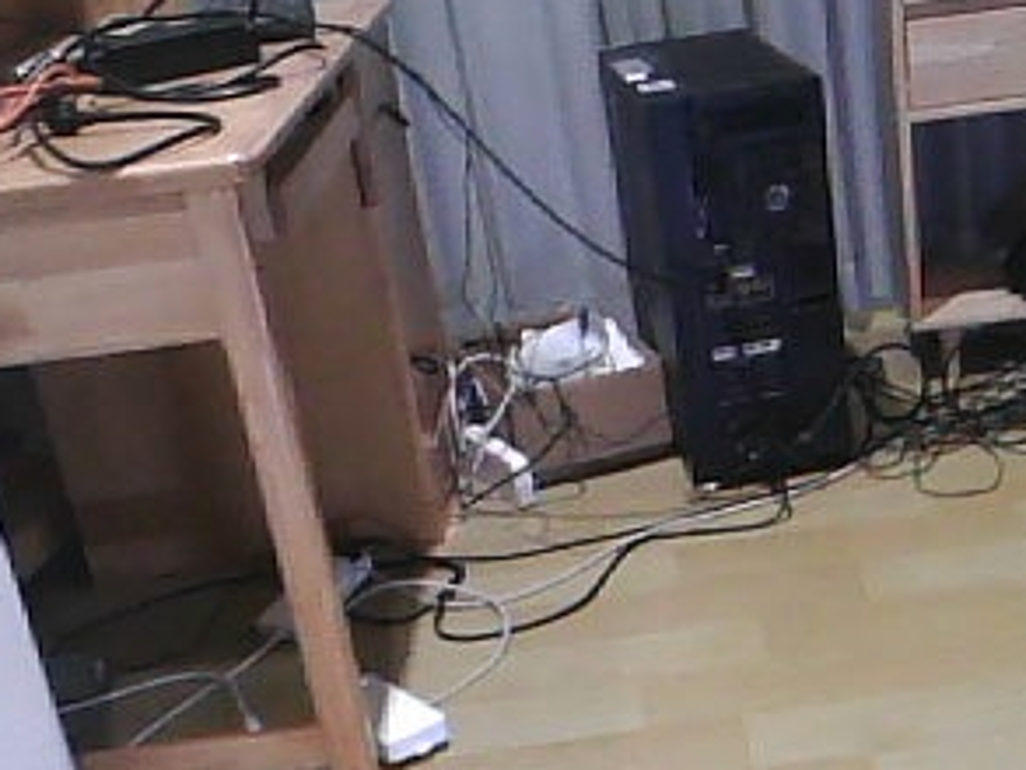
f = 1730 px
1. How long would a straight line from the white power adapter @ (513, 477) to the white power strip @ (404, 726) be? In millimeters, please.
738
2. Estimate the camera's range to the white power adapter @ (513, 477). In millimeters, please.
2639
